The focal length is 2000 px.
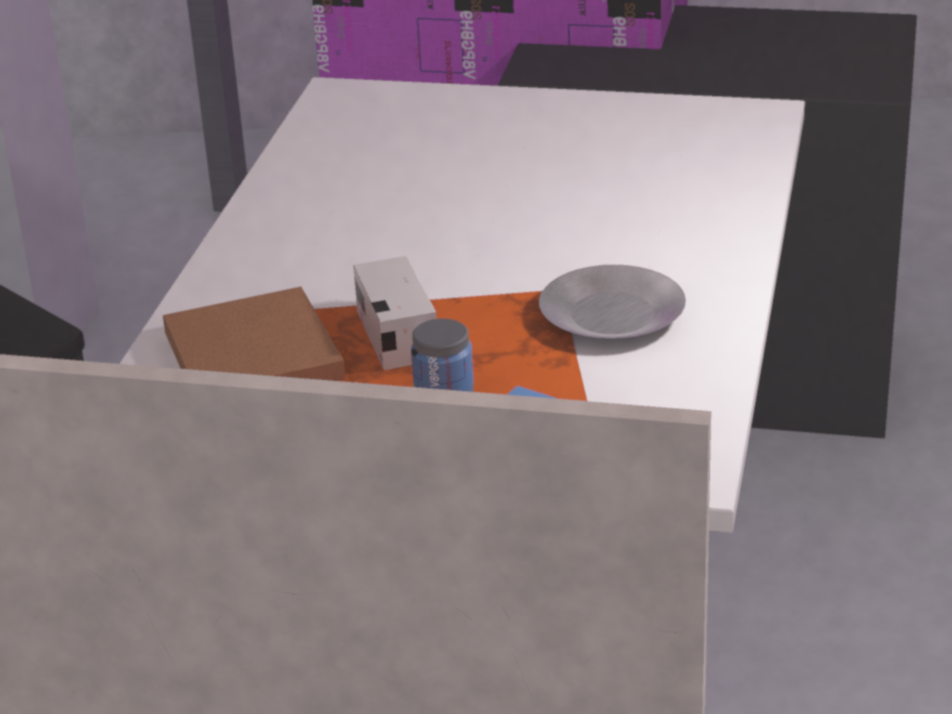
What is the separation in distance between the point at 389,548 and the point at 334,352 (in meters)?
0.631

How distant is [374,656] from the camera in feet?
5.704

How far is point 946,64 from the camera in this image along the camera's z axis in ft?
16.256

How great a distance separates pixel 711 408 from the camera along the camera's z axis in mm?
2190

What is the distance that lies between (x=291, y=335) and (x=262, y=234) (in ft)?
1.007

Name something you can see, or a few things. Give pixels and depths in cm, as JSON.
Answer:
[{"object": "jar", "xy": [442, 356], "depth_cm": 214.3}, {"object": "plate", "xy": [612, 301], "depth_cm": 238.7}]

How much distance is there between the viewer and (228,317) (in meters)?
2.351

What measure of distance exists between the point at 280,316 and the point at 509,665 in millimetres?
755

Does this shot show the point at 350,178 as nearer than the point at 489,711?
No

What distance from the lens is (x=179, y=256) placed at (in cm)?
447.1

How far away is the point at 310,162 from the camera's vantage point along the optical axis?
2754mm

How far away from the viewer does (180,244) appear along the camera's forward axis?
4.516 m

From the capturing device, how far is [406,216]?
2.606 m

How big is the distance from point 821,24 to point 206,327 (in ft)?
5.751

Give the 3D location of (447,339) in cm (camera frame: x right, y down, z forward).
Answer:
(-3.0, -1.8, 214.7)

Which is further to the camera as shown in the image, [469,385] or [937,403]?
[937,403]

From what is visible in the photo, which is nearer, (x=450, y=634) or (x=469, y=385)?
(x=450, y=634)

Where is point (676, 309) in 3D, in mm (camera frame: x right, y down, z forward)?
(235, -56, 2339)
